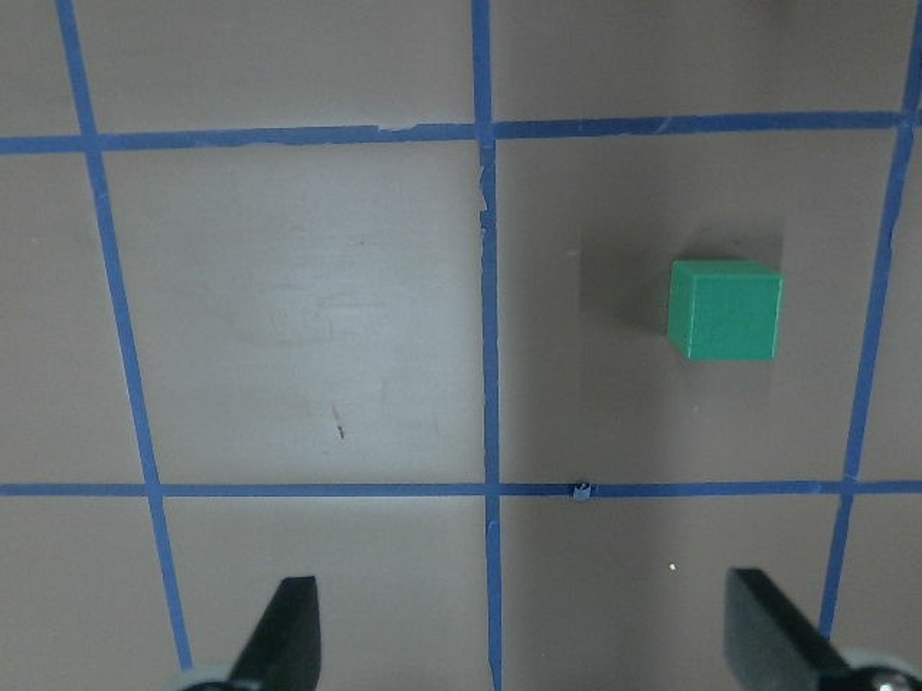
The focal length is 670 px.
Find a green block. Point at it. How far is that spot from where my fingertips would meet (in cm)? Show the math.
Where the fingertips would meet: at (516, 587), depth: about 16.0 cm
Green block: at (725, 301), depth: about 36.7 cm
Forward = object depth - fingertip depth = 36.7 - 16.0 = 20.7 cm
Right of the fingertips: about 13.1 cm
Down from the fingertips: about -8.3 cm
Straight-line distance = sqrt(forward^2 + right^2 + down^2) = sqrt(20.7^2 + 13.1^2 + (-8.3)^2) = 25.9 cm
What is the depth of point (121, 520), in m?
0.485
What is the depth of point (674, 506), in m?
0.462
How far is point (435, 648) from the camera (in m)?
0.506
